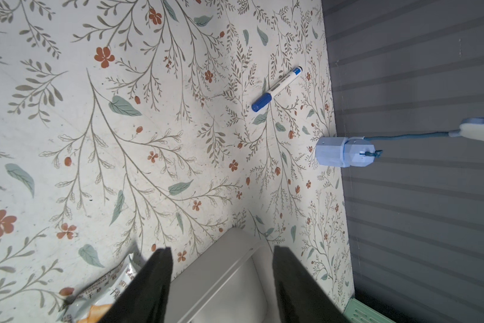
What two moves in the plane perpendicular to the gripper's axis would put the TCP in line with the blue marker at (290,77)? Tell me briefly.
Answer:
Go 0.13m right and 0.03m up.
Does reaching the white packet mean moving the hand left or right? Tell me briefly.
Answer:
Pretty sure it's left.
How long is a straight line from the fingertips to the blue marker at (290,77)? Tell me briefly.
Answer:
That's about 0.34m.
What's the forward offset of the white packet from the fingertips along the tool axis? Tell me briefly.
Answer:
0.04m along the approach axis.
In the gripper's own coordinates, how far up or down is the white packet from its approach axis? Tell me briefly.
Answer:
Estimate: 0.13m down.
